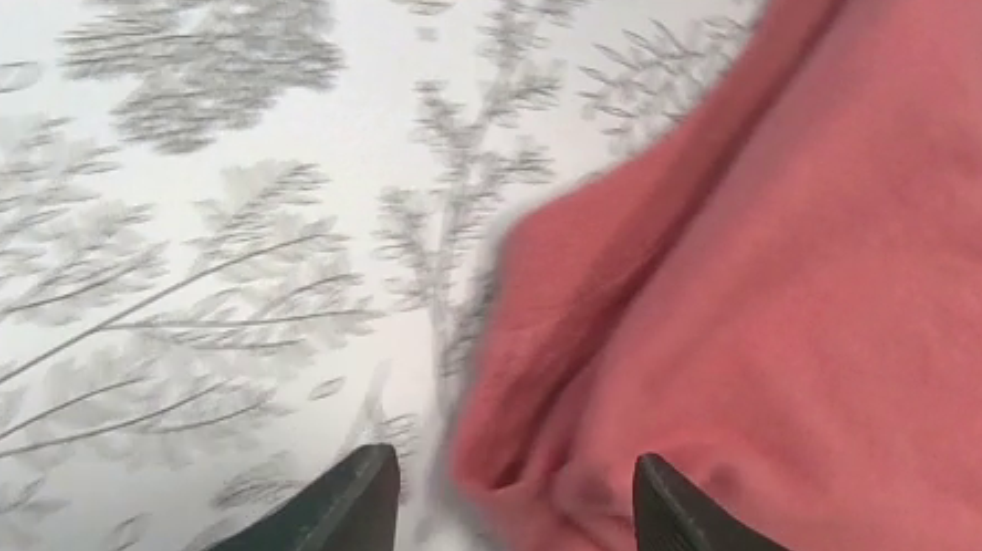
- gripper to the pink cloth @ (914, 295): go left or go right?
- right
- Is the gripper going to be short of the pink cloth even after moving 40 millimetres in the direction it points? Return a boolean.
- true
